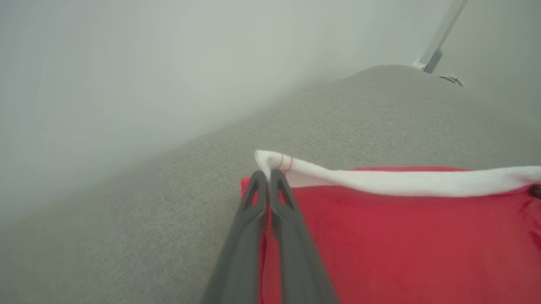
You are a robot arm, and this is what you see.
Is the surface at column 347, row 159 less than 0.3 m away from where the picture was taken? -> Yes.
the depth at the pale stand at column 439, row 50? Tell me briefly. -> 0.810 m or so.
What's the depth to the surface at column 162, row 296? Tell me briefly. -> I'd estimate 0.128 m.
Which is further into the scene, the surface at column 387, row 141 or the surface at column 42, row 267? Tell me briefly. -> The surface at column 387, row 141 is the more distant one.
